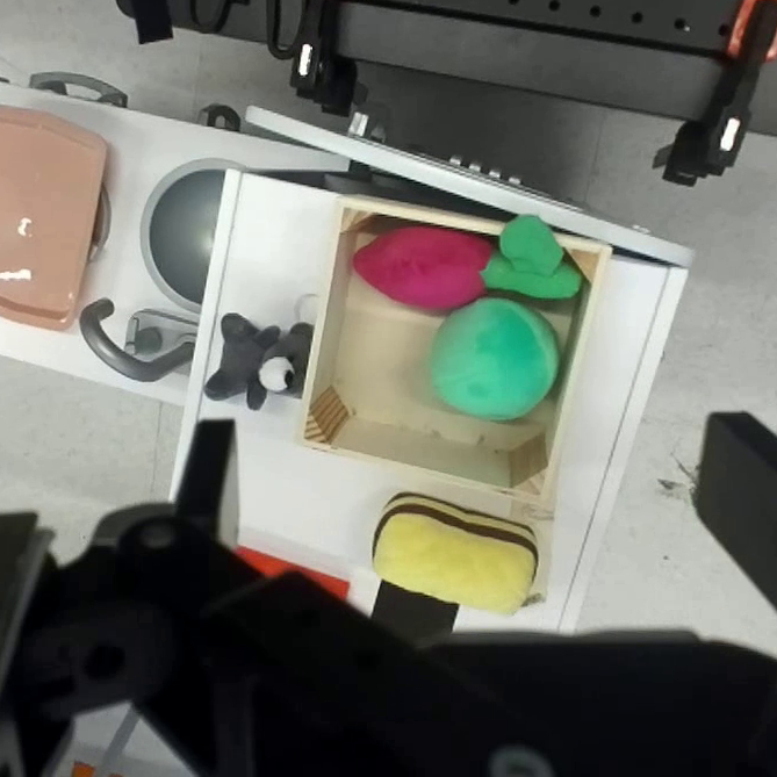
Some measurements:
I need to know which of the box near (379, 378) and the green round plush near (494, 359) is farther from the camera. box
